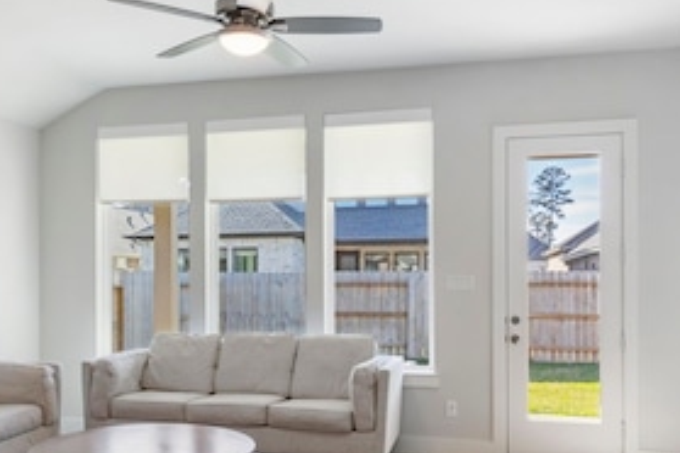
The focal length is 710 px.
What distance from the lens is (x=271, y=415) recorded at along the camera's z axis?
4.58 m

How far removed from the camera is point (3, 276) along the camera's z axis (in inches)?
218

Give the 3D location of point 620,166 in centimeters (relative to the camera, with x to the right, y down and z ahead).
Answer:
(193, -39, 520)

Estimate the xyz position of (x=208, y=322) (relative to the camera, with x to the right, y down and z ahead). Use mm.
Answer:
(-1080, 794, 5681)

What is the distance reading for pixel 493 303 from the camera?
5245mm

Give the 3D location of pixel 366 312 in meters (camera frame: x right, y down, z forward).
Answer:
(0.19, 0.69, 5.54)

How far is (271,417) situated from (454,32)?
2.77 meters

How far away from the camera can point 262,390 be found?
200 inches

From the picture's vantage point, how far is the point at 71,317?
5913 mm

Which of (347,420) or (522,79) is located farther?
(522,79)

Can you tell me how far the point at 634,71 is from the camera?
206 inches

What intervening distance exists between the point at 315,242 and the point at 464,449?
1.89 meters

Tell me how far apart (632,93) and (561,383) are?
2080 mm

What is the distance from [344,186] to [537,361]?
192 centimetres

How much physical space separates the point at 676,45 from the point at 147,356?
14.3 ft

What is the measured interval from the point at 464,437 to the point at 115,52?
3.74 meters

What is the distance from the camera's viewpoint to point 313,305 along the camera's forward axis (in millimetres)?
5493

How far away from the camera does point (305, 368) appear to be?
16.6 feet

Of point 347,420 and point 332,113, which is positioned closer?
point 347,420

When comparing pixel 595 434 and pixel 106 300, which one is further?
pixel 106 300

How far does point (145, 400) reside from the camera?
476 cm
